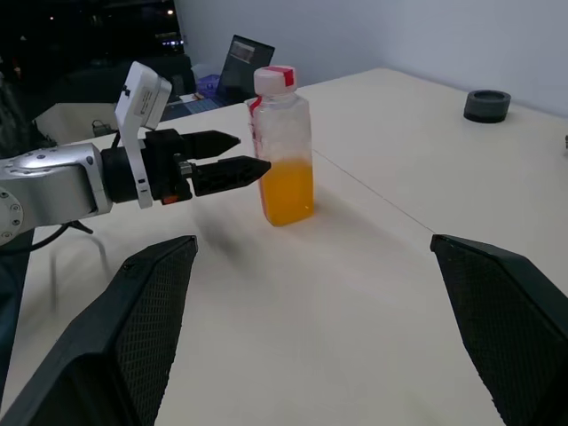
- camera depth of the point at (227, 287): 12.6 in
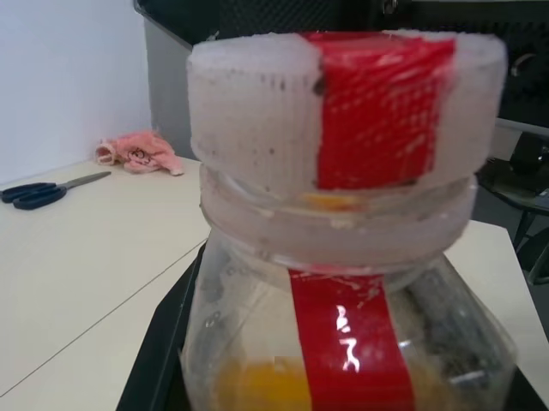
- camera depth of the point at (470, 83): 3.2 in
